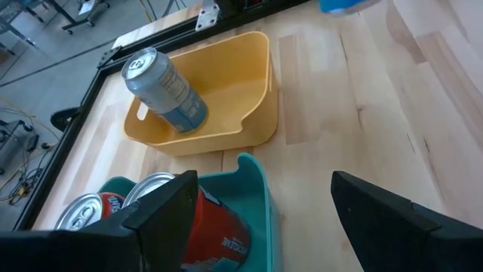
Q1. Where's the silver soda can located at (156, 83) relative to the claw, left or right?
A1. The silver soda can located at (156, 83)? left.

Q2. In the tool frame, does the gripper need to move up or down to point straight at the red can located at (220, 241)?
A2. Shift down.

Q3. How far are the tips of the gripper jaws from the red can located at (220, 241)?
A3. approx 11.2 centimetres

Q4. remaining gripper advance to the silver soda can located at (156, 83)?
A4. 20.5 centimetres in the pointing direction.

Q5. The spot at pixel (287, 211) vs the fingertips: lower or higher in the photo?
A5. The spot at pixel (287, 211) is lower in the photo.

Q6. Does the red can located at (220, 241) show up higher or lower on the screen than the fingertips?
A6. In the image, the red can located at (220, 241) appears lower than the fingertips.

